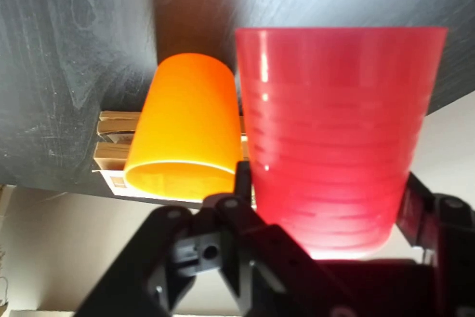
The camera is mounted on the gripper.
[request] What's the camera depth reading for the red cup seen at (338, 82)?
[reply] around 10.0 centimetres
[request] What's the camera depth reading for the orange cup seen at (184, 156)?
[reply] around 19.8 centimetres
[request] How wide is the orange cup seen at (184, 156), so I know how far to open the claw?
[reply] around 6.5 centimetres
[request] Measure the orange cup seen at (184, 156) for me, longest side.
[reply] around 11.1 centimetres
